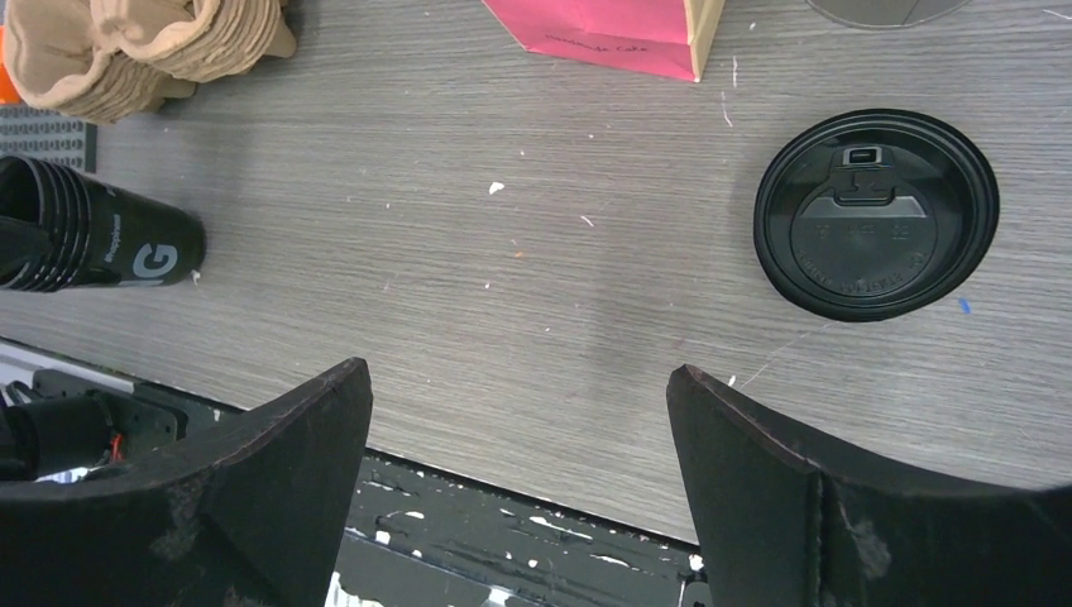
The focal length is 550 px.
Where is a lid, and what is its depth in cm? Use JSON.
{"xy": [876, 199], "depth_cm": 24.5}
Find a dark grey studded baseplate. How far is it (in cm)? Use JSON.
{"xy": [46, 135], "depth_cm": 50.4}
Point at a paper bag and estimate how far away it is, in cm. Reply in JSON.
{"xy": [649, 37], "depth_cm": 26.2}
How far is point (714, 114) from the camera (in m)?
0.302
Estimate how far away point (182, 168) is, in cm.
45.4
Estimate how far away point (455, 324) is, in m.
0.364
